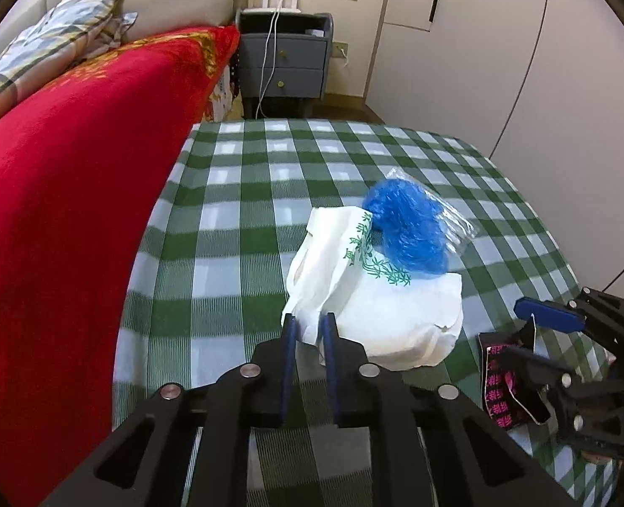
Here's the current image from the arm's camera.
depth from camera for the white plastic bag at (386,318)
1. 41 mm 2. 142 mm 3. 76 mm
2

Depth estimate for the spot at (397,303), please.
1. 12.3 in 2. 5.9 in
2

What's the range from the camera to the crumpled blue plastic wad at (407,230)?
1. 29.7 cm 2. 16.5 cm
2

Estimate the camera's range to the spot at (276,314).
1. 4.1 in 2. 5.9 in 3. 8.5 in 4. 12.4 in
2

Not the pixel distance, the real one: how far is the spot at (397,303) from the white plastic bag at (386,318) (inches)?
0.5 in

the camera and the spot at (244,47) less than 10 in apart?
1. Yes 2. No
2

